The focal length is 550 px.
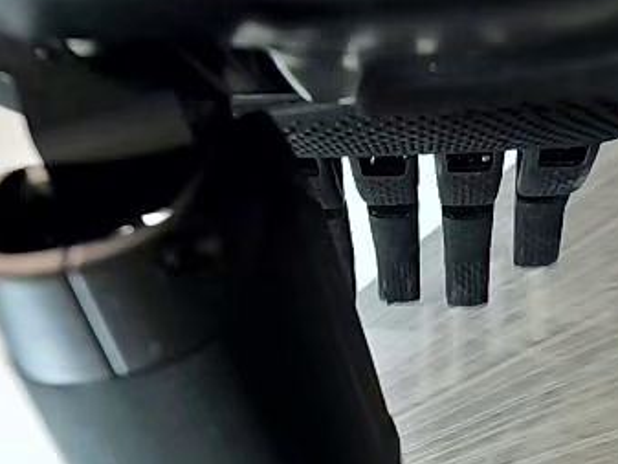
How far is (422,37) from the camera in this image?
4.8 cm

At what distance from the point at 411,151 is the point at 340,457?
0.046 metres

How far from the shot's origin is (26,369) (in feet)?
0.153

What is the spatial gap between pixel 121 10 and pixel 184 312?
0.025 m

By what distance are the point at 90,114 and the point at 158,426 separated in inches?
0.96

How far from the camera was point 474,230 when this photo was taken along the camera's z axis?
0.167m

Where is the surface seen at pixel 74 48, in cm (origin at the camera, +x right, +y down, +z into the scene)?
(-1.8, -1.4, 5.0)

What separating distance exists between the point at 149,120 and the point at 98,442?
2.6cm

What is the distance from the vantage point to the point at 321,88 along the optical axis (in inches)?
2.15

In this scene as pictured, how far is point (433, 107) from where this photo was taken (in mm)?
55

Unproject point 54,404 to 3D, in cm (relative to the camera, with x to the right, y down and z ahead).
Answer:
(-2.0, 1.4, 4.7)

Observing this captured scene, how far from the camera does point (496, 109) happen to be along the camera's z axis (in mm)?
56

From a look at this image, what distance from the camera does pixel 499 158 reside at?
112mm

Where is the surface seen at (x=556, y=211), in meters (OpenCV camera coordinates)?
(0.060, -0.006, 0.128)

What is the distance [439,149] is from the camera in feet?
0.258

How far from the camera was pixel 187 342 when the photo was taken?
0.143ft
